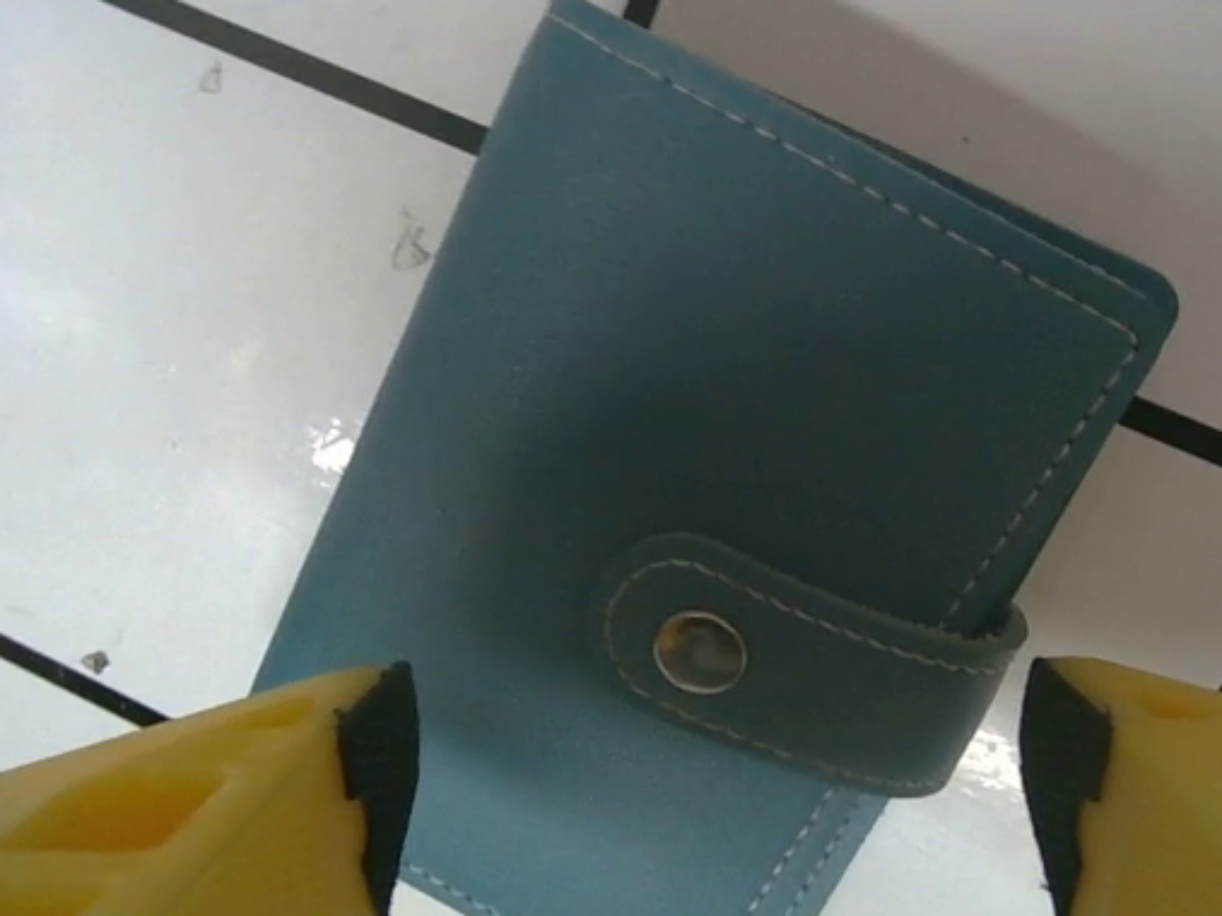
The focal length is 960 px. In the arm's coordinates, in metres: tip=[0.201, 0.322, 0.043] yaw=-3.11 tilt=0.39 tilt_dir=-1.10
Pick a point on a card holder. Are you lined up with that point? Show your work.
Card holder: pixel (745, 500)
Where the gripper would land: (730, 675)
Offset right in the image ≈ 0.003 m
Offset up in the image ≈ 0.019 m
Image right, in the arm's axes = (cos(yaw), sin(yaw)) = (cos(-3.11), sin(-3.11)) = (-1.000, -0.032)
Image up, in the arm's axes = (-sin(yaw), cos(yaw)) = (0.032, -1.000)
Move = offset right × image right + offset up × image up = 0.003 × (-1.000, -0.032) + 0.019 × (0.032, -1.000) = (-0.002, -0.019) m
New position = tip + move = (0.201, 0.322) + (-0.002, -0.019) = (0.199, 0.303) m
Length of the move = √((-0.002)² + (-0.019)²) = 0.019 m
Lined up (within 0.02 m)? 0.019 < 0.02, so yes
